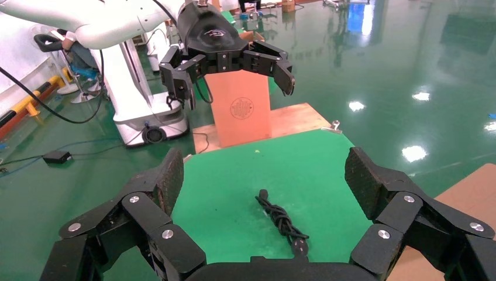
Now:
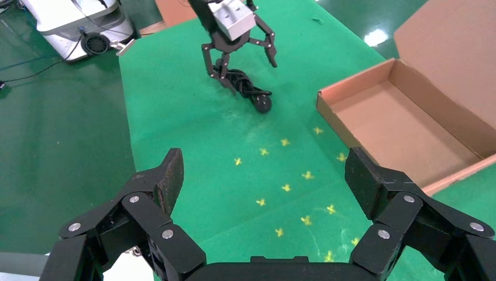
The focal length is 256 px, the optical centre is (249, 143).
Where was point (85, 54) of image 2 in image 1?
[143, 141]
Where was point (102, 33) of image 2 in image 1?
[161, 127]
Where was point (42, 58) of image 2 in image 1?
[108, 139]
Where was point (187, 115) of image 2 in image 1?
[224, 241]
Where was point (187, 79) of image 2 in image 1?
[230, 203]
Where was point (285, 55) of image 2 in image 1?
[322, 194]
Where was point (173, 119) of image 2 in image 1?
[211, 243]
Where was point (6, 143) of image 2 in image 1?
[52, 211]
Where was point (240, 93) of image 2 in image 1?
[276, 228]
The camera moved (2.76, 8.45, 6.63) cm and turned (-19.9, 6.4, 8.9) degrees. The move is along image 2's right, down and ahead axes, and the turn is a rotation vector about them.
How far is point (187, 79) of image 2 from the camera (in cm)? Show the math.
In image 1: (230, 203)
Lens distortion: small
With the camera's turn undone = (230, 203) rotated by (19.9, -6.4, -8.9) degrees = (204, 118)
Disparity in y = 118 - 79 = 39 px
Pixels from centre = 118 - 143 = -25 px
Depth = (focal length · move down - pixels from centre · move ahead) / disparity = (256 · 8.45 - (-25) · 6.63) / 39 = (2163.2 - (-165.75)) / 39 = 2328.95 / 39 = 59.7 cm
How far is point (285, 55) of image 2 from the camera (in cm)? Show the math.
In image 1: (322, 194)
Lens distortion: small
With the camera's turn undone = (322, 194) rotated by (19.9, -6.4, -8.9) degrees = (292, 95)
Disparity in y = 95 - 55 = 40 px
Pixels from centre = 95 - 143 = -48 px
Depth = (focal length · move down - pixels from centre · move ahead) / disparity = (256 · 8.45 - (-48) · 6.63) / 40 = (2163.2 - (-318.24)) / 40 = 2481.44 / 40 = 62.0 cm
